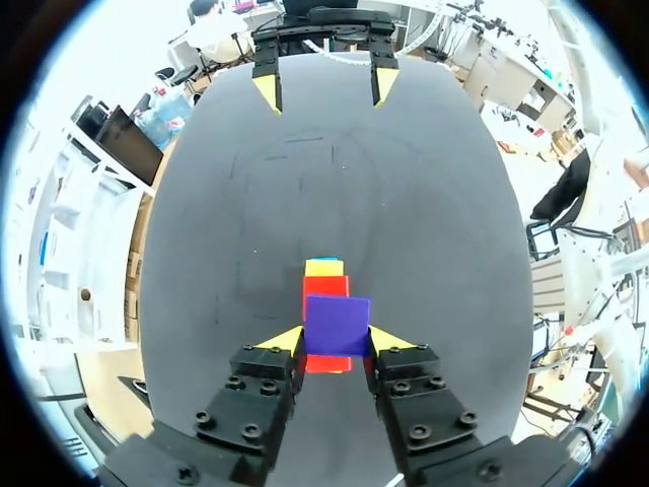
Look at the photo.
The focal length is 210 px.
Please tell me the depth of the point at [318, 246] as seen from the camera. 11 inches
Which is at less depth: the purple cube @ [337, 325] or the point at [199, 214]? the purple cube @ [337, 325]
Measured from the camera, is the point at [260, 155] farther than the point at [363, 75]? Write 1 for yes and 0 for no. 0
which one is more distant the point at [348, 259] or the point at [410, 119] the point at [410, 119]
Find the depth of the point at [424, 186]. 11 inches
